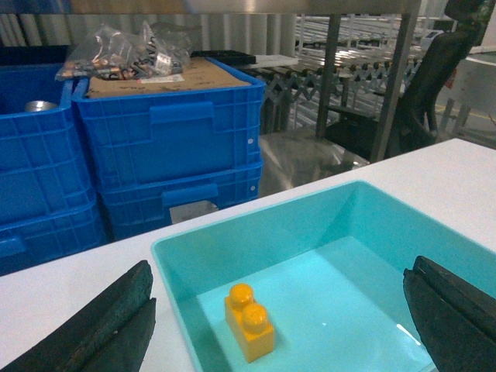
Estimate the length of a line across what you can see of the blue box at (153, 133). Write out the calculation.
Actual size ≈ 30.5 cm
Edge pixels: (91, 151), (260, 104)
Size in pixels = √((260 - 91)² + (151 - 104)²) = 175 px
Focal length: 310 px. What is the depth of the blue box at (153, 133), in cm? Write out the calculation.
Depth = focal length · actual size / size in pixels = 310 · 30.5 / 175 = 54.0 cm
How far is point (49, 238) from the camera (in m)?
0.495
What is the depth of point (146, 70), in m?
0.675
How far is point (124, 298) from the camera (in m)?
0.083
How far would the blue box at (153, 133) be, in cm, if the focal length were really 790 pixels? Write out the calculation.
Depth = focal length · actual size / size in pixels = 790 · 30.5 / 175 = 137.7 cm
